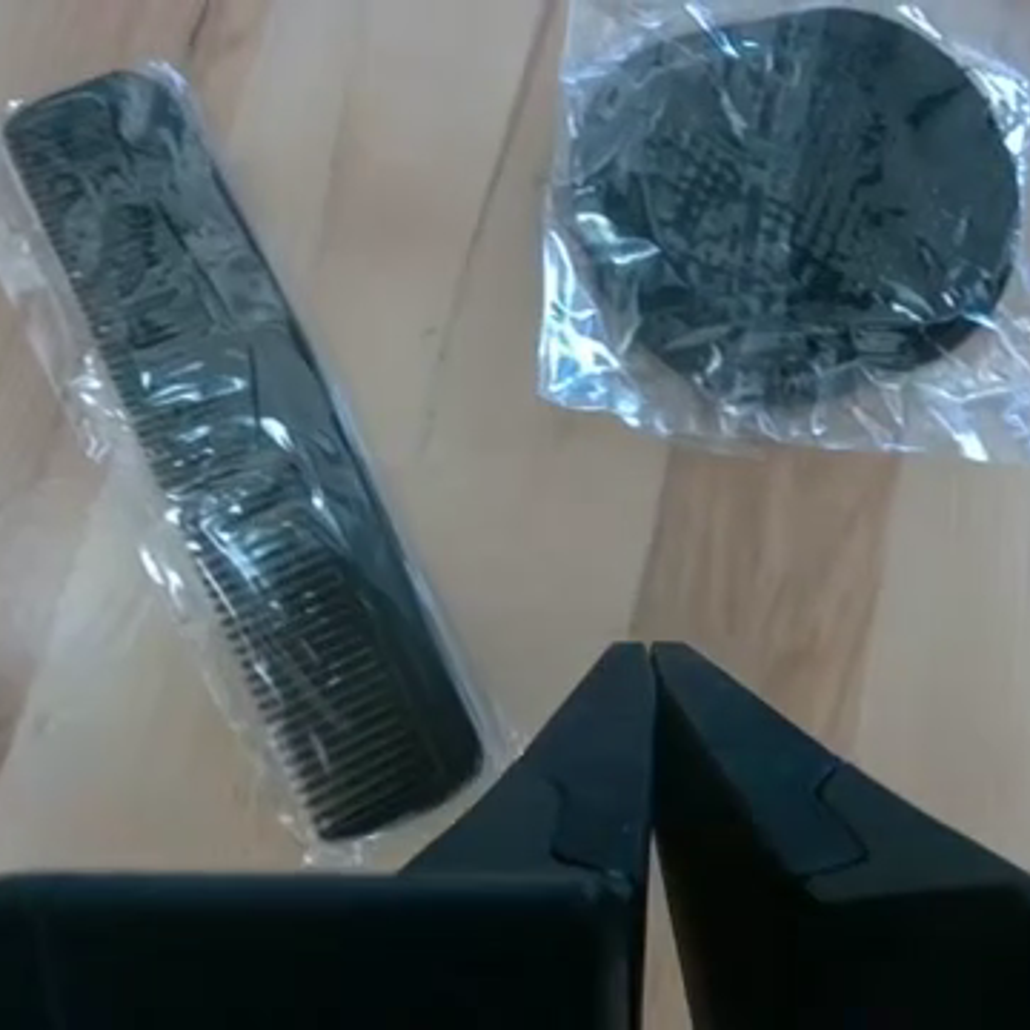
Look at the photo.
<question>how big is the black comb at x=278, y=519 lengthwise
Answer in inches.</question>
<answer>5.0 inches.</answer>
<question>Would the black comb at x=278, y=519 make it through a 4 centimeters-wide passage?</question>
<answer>Yes.</answer>
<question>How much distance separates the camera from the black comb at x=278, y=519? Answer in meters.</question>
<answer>0.145 meters.</answer>
